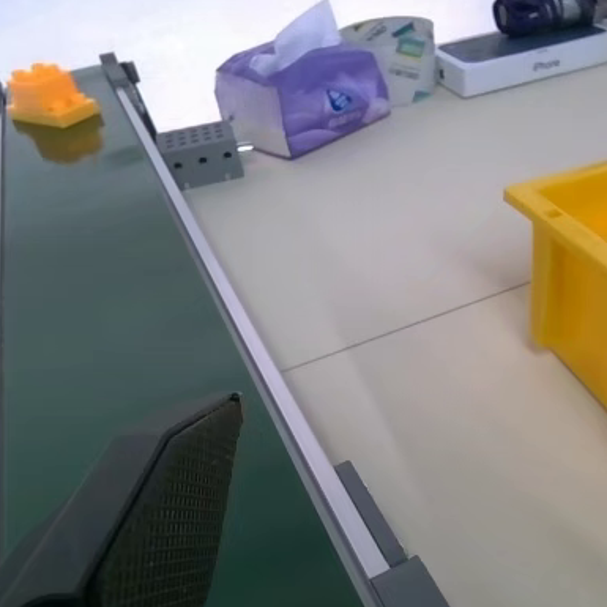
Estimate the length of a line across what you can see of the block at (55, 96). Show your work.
Actual size ≈ 6.1 cm
Edge pixels: (8, 96), (85, 96)
Apparent size = 85 − 8 = 77 px
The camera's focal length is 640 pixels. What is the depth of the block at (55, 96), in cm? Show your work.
Distance from the camera = focal length × actual size ÷ apparent size = 640 × 6.1 ÷ 77 = 50.7 cm
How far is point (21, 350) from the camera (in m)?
0.241
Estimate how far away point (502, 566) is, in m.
0.231
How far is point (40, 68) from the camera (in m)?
0.493
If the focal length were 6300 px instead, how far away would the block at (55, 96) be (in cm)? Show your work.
Distance from the camera = focal length × actual size ÷ apparent size = 6300 × 6.1 ÷ 77 = 499.1 cm
